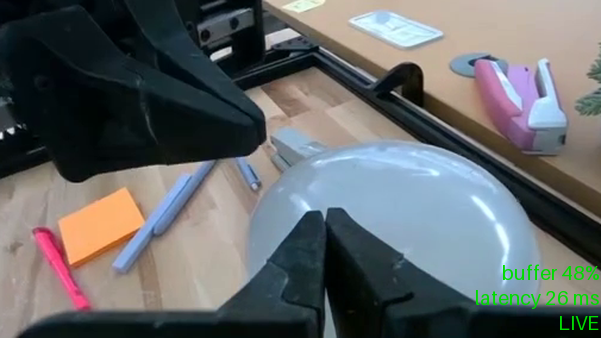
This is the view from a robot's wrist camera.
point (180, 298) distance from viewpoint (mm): 311
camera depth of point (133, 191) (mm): 425
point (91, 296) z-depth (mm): 322
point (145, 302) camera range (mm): 311
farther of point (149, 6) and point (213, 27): point (213, 27)
